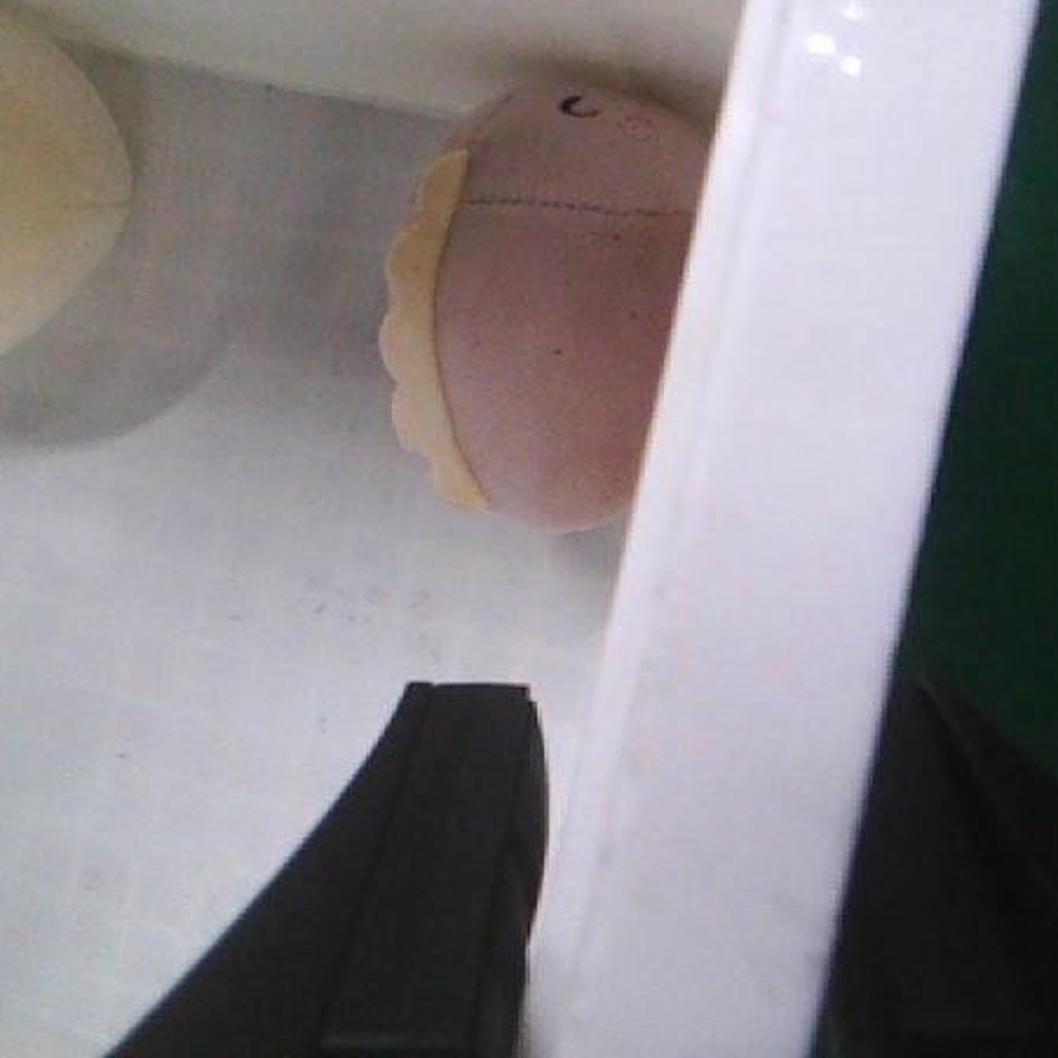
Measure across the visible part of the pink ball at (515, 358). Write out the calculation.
Real span ≈ 8.4 cm
Opposite edges: (484, 505), (574, 87)
Span in the image = √((574 - 484)² + (505 - 87)²) = 428 px
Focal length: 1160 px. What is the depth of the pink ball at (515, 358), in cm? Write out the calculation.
Depth = focal length × real span / span in the image = 1160 × 8.4 / 428 = 22.8 cm
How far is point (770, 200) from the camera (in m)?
0.08
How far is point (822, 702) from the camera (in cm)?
8.0
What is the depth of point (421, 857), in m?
0.09
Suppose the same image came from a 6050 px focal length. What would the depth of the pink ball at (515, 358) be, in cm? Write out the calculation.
Depth = focal length × real span / span in the image = 6050 × 8.4 / 428 = 118.7 cm
